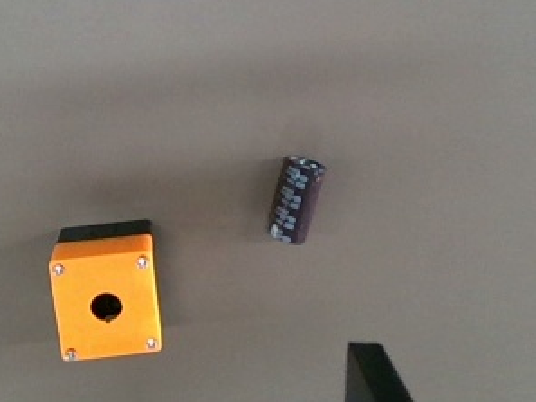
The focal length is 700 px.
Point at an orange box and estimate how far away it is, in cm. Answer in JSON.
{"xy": [103, 274], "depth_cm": 48.8}
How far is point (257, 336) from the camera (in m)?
0.574
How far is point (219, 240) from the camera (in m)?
0.553
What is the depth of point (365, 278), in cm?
56.9
